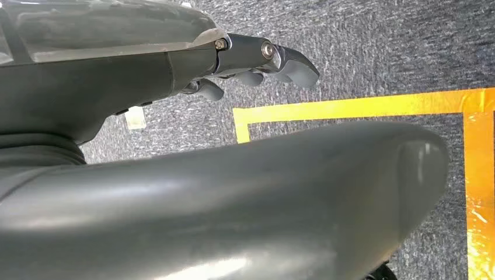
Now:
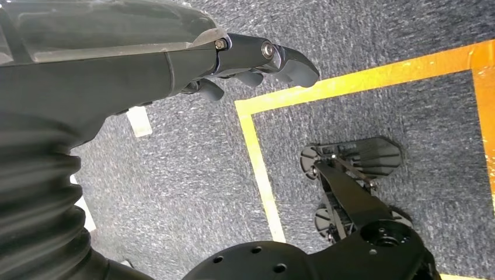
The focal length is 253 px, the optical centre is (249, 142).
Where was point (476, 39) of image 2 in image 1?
[471, 86]
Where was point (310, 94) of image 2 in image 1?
[307, 113]
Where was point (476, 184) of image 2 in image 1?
[453, 220]
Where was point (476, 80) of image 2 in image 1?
[465, 124]
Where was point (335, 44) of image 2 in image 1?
[338, 69]
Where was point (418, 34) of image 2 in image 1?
[418, 72]
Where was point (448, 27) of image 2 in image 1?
[446, 70]
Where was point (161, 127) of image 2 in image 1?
[155, 123]
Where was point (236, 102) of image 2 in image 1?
[234, 109]
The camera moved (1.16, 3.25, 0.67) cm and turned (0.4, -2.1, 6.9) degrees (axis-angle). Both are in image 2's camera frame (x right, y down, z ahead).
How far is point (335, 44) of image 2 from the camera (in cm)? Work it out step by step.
In image 1: (338, 69)
Lens distortion: small
Without the rotation = (338, 69) rotated by (-0.4, 2.1, -6.9) degrees = (339, 59)
Shift in y = 59 − 44 = 15 px
Pixels from centre = 59 − 142 = -83 px
Depth = (focal length × move down − pixels from centre × move ahead) / shift = (253 × 3.25 − (-83) × 0.67) / 15 = (822.25 − (-55.61)) / 15 = 877.86 / 15 = 58.5 cm
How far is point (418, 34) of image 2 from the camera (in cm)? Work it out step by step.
In image 1: (418, 72)
Lens distortion: small
Without the rotation = (418, 72) rotated by (-0.4, 2.1, -6.9) degrees = (421, 51)
Shift in y = 51 − 34 = 17 px
Pixels from centre = 51 − 142 = -91 px
Depth = (focal length × move down − pixels from centre × move ahead) / shift = (253 × 3.25 − (-91) × 0.67) / 17 = (822.25 − (-60.97)) / 17 = 883.22 / 17 = 52.0 cm
